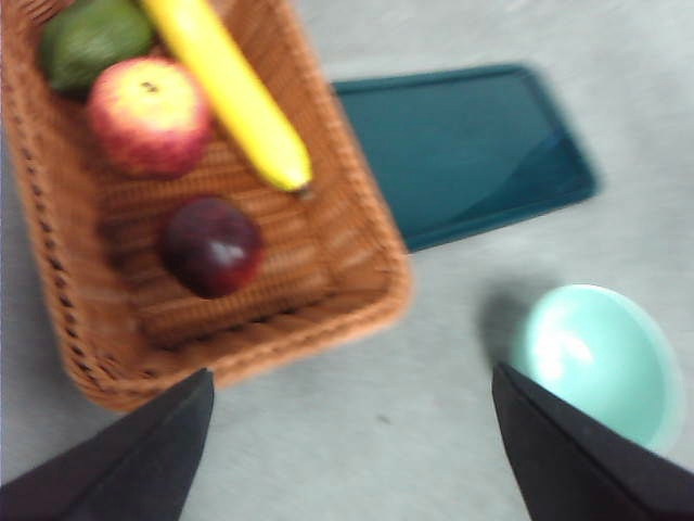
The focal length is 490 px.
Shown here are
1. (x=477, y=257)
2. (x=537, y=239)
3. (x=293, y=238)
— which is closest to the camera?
(x=293, y=238)

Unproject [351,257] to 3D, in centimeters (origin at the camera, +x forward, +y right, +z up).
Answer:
(33.5, -0.2, 0.2)

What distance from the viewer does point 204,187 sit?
345mm

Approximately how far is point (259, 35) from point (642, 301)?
40.3cm

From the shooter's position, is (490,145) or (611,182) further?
(611,182)

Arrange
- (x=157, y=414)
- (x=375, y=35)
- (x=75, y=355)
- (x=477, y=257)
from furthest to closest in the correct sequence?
(x=375, y=35), (x=477, y=257), (x=75, y=355), (x=157, y=414)

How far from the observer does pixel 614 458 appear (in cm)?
7.9

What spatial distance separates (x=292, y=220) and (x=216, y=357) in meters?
0.130

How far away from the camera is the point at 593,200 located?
48.2cm

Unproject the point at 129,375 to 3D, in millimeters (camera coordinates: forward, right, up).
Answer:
(248, -113, -57)

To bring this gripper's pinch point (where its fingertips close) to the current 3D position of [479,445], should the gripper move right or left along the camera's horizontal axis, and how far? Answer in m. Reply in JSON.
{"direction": "right", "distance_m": 0.088}

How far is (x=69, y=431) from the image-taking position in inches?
10.92

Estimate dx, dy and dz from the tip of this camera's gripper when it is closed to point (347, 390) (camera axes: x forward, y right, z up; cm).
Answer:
(21.3, -0.6, -5.8)

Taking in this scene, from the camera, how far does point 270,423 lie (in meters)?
0.313

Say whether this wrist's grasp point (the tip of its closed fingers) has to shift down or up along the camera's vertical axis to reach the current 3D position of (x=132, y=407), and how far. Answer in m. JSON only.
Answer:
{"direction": "down", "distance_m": 0.041}

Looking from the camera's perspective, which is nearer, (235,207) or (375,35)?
(235,207)

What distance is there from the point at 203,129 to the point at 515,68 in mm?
355

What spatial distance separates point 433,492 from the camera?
1.081ft

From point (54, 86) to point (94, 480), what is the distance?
0.307 m

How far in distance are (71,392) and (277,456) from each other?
0.412 feet

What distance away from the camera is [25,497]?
0.071 meters

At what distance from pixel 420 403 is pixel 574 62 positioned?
43.3 centimetres

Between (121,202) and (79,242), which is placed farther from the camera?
(121,202)

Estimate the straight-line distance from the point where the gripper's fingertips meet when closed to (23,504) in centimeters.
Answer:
7.2

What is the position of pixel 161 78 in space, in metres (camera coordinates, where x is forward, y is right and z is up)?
(0.287, -0.113, 0.106)

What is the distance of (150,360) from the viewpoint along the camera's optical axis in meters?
0.278

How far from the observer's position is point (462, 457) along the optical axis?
0.345 metres
